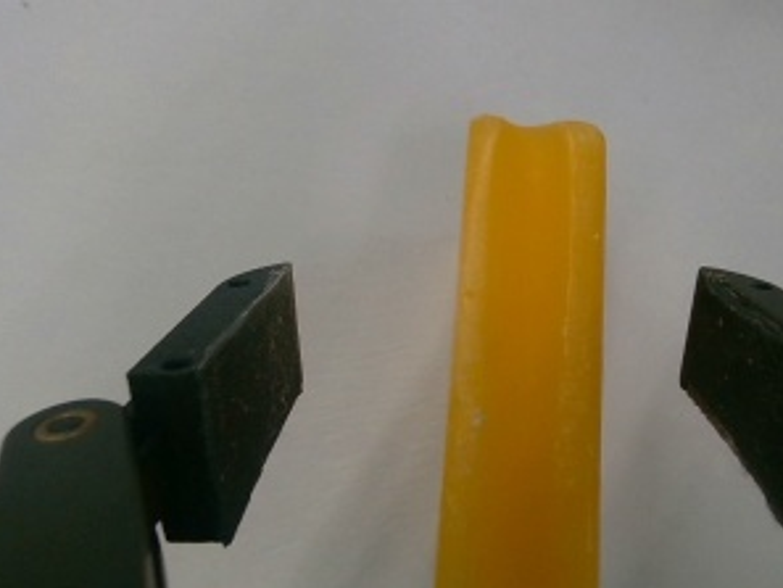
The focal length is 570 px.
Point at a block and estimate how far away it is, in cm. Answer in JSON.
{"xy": [528, 396], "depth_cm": 10.6}
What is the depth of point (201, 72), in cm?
19.8
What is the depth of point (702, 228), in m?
0.19
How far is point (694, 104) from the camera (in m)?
0.20
